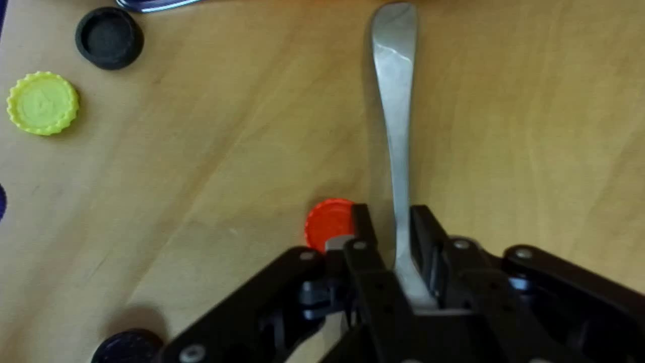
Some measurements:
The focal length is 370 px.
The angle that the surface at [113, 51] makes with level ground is 3°.
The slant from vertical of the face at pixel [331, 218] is 76°.
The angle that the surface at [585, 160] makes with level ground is 0°.
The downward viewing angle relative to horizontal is 80°.
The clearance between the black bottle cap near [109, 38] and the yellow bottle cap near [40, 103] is 1.5 cm.
